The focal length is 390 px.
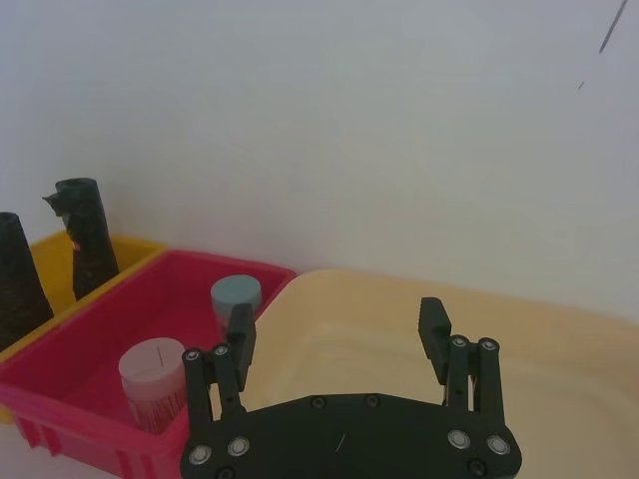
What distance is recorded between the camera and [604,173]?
0.311 m

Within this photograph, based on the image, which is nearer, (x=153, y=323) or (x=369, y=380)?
(x=369, y=380)

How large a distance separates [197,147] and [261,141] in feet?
0.272

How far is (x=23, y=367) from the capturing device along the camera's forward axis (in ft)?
1.052

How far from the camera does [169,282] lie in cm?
48.9

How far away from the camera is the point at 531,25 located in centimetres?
28.3

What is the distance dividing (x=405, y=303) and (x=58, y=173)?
0.485 meters

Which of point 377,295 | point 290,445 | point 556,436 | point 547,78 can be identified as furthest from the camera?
point 377,295

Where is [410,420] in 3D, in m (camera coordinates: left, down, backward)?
(-0.025, 0.050, -0.108)

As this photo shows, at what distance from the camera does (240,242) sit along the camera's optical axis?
485 mm

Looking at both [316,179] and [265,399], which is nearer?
[265,399]

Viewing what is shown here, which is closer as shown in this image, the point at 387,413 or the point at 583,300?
the point at 387,413

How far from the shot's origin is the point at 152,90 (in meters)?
0.430

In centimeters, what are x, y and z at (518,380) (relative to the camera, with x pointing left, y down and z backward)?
(-19.5, 14.0, -38.5)

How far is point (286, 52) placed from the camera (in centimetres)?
36.5

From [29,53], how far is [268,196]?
32.8cm

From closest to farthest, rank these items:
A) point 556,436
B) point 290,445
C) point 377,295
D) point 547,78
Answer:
point 290,445, point 547,78, point 556,436, point 377,295

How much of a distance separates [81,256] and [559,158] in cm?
49.8

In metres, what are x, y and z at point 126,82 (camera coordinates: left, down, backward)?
(0.218, -0.176, -0.435)

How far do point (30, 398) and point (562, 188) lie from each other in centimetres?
44.7

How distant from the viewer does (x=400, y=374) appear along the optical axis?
402mm

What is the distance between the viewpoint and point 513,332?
0.395 metres

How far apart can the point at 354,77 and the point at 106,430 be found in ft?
1.107
